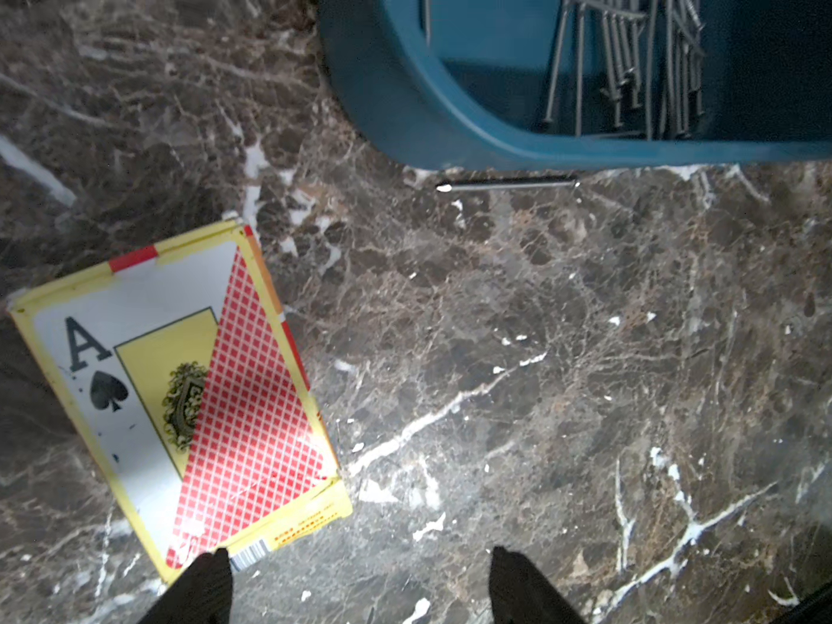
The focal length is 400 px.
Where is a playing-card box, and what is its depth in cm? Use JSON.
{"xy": [157, 336], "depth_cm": 11.8}
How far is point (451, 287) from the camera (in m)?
0.175
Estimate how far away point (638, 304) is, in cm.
22.2
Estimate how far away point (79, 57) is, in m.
0.118
